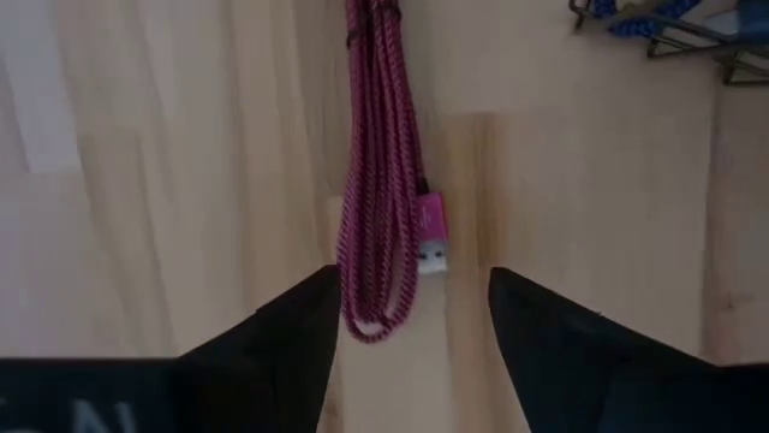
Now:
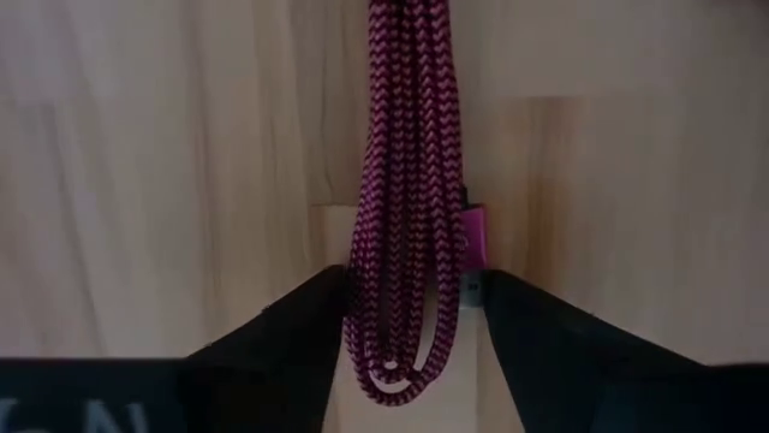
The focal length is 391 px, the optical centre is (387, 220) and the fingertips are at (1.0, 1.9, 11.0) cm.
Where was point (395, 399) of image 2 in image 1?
[372, 338]
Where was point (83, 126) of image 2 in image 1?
[160, 148]
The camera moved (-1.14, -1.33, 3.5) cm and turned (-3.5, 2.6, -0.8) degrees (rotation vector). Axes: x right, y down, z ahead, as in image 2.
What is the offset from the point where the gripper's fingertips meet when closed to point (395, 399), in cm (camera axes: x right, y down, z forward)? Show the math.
Same point in image 1: (372, 338)
Lens distortion: small
Without the rotation = (372, 338) rotated by (3.5, -2.6, 0.8) degrees = (353, 312)
Shift in y = 312 - 399 = -87 px
Pixels from centre = 312 - 220 = 92 px
Depth = (focal length · move down - pixels from centre · move ahead) / shift = (391 · (-1.33) - 92 · 3.5) / (-87) = (-520.03 - 322) / (-87) = -842.03 / (-87) = 9.7 cm
Right of the camera = (x - centre x) · depth / focal length = (395 - 387) · 9.7 / 391 = 0.2 cm
Down from the camera = (y - centre y) · depth / focal length = (399 - 220) · 9.7 / 391 = 4.4 cm
Offset = (right, down, depth) - fingertips = (0.2, 4.4, 9.7) - (1.0, 1.9, 11.0) = (-0.8, 2.5, -1.3) cm
Between the fingers? no
